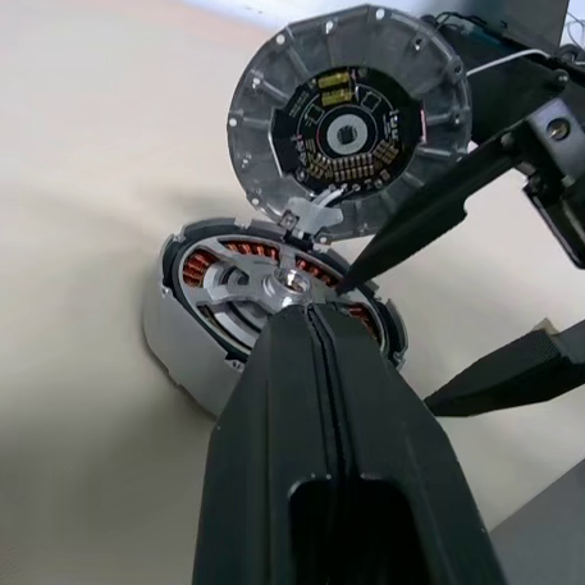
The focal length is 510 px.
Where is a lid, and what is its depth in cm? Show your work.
Location: (348, 117)
Edges: (250, 199), (438, 33)
Size in pixels = sqrt((438 - 250)^2 + (199 - 33)^2) = 251 px
Actual size ≈ 8.3 cm
Depth = focal length * actual size / size in pixels = 510 * 8.3 / 251 = 16.9 cm
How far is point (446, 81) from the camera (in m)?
0.15
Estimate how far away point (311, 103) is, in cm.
16.8
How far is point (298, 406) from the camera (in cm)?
6.6
